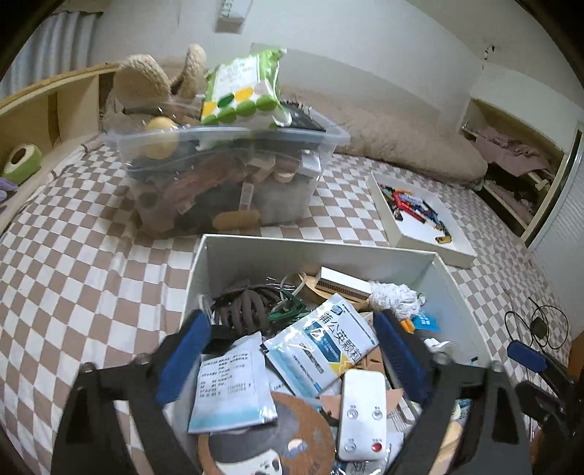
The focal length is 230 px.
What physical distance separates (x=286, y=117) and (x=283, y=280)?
0.20m

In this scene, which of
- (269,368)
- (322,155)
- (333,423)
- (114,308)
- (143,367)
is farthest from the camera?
(322,155)

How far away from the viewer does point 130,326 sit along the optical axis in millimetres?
222

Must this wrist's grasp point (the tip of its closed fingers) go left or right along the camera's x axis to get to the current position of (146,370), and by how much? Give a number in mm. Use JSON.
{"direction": "left", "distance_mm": 51}

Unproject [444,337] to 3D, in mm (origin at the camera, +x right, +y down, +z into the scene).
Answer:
(206, 117, 231)

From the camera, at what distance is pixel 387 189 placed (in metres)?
0.63

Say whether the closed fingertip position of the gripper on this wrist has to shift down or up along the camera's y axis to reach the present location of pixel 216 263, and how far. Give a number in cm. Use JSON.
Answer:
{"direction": "up", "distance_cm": 2.1}

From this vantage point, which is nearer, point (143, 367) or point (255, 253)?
point (143, 367)

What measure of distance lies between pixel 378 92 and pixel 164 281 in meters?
1.26

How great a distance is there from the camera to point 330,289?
244 mm

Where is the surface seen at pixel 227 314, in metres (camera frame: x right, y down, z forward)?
(-0.061, 0.063, 0.209)

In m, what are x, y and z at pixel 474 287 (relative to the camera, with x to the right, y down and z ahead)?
(0.462, 0.092, 0.414)

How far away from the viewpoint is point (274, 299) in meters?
0.22

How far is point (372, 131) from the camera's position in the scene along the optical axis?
75.7cm

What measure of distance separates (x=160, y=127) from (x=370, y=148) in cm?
78.7

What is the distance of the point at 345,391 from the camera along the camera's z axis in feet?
0.50

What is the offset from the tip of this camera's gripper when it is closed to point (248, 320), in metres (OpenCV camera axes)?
(-0.039, 0.030, 0.069)

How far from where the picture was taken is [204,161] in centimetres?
28.1

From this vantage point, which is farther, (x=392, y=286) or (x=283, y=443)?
(x=392, y=286)

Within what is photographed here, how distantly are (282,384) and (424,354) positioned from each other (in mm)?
134

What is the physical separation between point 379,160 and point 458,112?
932 millimetres

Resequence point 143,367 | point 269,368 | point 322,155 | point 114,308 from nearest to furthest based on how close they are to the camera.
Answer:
point 143,367
point 269,368
point 114,308
point 322,155

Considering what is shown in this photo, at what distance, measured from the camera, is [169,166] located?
26.4 cm

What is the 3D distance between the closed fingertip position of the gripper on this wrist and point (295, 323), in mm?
68

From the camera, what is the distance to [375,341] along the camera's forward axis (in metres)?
0.19

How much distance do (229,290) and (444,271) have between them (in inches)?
10.74

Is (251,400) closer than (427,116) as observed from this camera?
Yes
